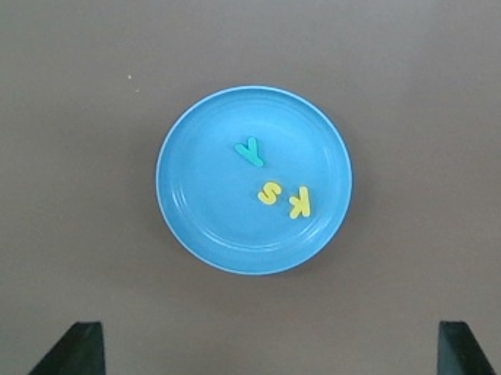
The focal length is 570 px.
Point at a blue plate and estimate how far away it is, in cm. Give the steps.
Location: (253, 180)
Endpoints: (157, 180), (351, 180)
Span in pixels = 351 - 157 = 194 px
True span ≈ 19.8 cm
Distance = focal length × true span / span in pixels = 570 × 19.8 / 194 = 58.2 cm
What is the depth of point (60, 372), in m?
0.123
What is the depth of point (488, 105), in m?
0.599
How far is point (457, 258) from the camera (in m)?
0.625
